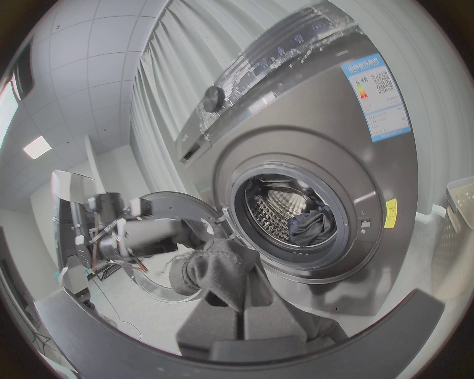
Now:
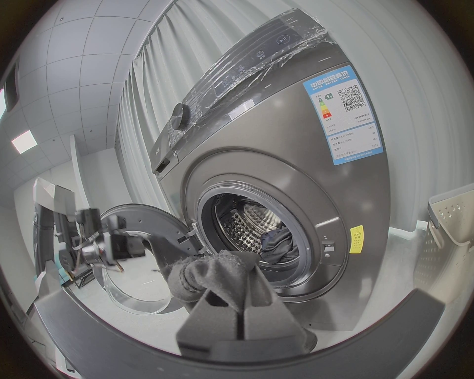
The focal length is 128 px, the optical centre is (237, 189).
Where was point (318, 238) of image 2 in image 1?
[356, 214]
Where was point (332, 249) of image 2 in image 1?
[368, 224]
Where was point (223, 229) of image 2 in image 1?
[252, 214]
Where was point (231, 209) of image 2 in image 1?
[255, 196]
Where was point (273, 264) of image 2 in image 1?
[303, 247]
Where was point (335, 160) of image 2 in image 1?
[373, 136]
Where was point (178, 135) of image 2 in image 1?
[212, 118]
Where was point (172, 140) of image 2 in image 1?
[203, 124]
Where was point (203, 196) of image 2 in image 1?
[238, 179]
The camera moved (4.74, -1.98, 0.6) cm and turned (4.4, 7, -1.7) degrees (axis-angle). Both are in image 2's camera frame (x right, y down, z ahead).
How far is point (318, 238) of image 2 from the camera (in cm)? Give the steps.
Match in image 1: (356, 214)
Lens distortion: too large to triangulate
Estimated depth: about 18.6 cm
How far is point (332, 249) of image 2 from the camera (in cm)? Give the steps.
Match in image 1: (368, 224)
Lens distortion: too large to triangulate
Estimated depth: about 17.3 cm
